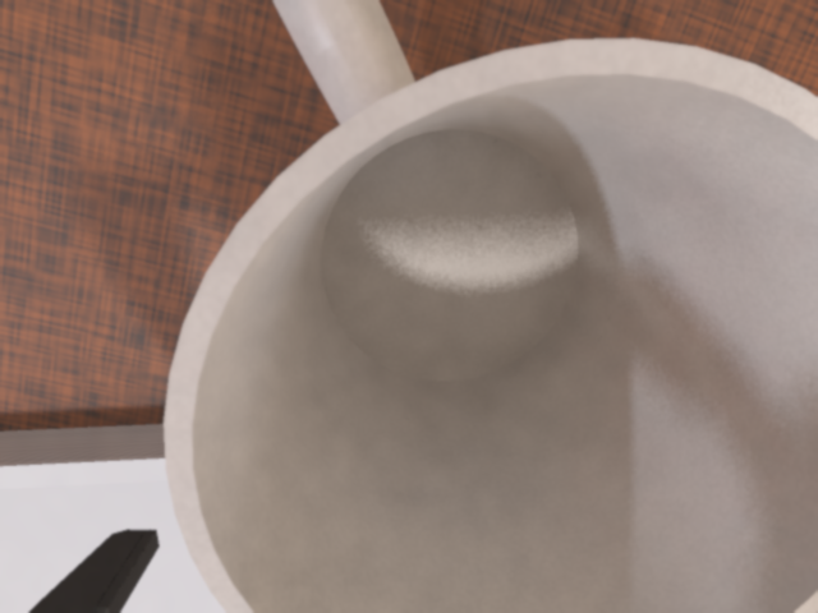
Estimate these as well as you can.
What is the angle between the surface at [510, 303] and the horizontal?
Around 0 deg.

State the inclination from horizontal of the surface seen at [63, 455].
Around 90 deg.

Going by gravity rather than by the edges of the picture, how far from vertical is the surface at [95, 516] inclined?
Around 90 deg.

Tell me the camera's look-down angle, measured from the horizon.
Around 70 deg.

